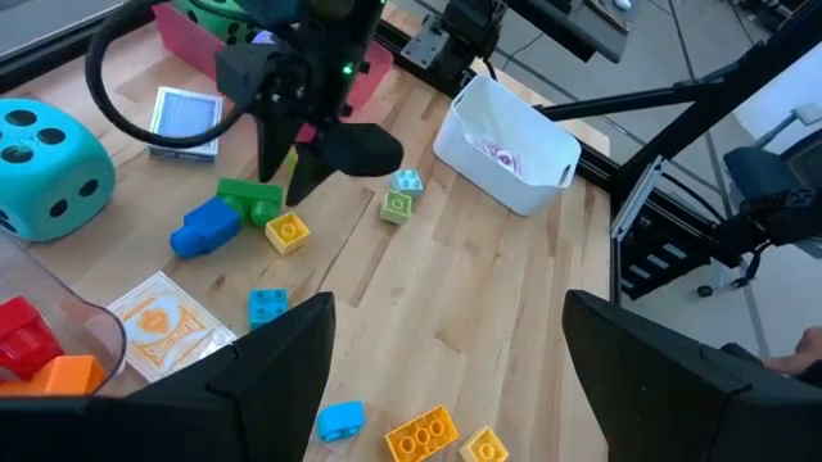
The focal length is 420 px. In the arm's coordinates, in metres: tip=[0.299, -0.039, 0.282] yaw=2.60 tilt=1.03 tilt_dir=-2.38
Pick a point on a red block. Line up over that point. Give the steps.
Red block: pixel (30, 347)
Going straight down, the gripper lands at: (281, 457)
Error right in the image ≈ -0.172 m
Error up in the image ≈ 0.046 m
Image right, in the arm's axes = (cos(yaw), sin(yaw)) = (cos(2.60), sin(2.60)) = (-0.857, 0.516)
Image up, in the arm's axes = (-sin(yaw), cos(yaw)) = (-0.516, -0.857)
Move = error right * image right + error up * image up = -0.172 * (-0.857, 0.516) + 0.046 * (-0.516, -0.857) = (0.124, -0.128) m
Goal = tip + move = (0.299, -0.039) + (0.124, -0.128) = (0.423, -0.167) m
Distance to move = sqrt(0.124^2 + (-0.128)^2) = 0.178 m
Lined up to begin with (within 0.02 m)? 0.178 >= 0.02, so no
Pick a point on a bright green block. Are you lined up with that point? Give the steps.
Bright green block: pixel (252, 198)
Going straight down, the gripper lands at: (281, 457)
Error right in the image ≈ -0.074 m
Error up in the image ≈ 0.224 m
Image right, in the arm's axes = (cos(yaw), sin(yaw)) = (cos(2.60), sin(2.60)) = (-0.857, 0.516)
Image up, in the arm's axes = (-sin(yaw), cos(yaw)) = (-0.516, -0.857)
Move = error right * image right + error up * image up = -0.074 * (-0.857, 0.516) + 0.224 * (-0.516, -0.857) = (-0.052, -0.230) m
Goal = tip + move = (0.299, -0.039) + (-0.052, -0.230) = (0.247, -0.269) m
Distance to move = sqrt((-0.052)^2 + (-0.230)^2) = 0.236 m
Lined up (within 0.02 m)? 0.236 >= 0.02, so no
